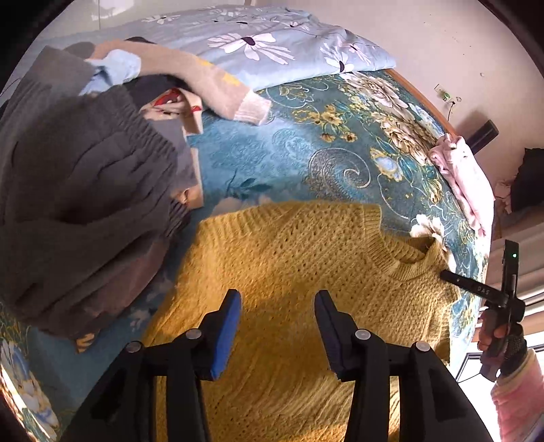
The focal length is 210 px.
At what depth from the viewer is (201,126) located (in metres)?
0.26

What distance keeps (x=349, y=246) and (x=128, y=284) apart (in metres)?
0.24

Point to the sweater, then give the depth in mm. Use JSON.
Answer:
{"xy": [288, 272], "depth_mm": 218}

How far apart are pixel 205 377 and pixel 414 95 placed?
1.13 meters

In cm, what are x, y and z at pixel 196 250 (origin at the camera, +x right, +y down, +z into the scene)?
(-7.4, 1.0, 18.7)

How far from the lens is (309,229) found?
23.0 cm

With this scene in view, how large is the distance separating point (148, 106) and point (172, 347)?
31.2 cm

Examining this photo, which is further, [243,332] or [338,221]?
[338,221]

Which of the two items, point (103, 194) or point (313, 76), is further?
point (313, 76)

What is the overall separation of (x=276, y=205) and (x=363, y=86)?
0.57 m

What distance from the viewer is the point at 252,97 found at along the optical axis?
312 mm

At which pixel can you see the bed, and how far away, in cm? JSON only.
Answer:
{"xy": [272, 150], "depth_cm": 30.4}

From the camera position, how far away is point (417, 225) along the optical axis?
33.3cm

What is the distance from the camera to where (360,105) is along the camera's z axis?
1.396 ft

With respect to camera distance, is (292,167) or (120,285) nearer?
(120,285)

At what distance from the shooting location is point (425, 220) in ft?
1.13

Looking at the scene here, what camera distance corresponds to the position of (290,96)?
1.187 feet

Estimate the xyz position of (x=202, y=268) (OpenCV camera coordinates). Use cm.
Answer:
(-6.8, 2.7, 18.6)

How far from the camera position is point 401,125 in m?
0.46
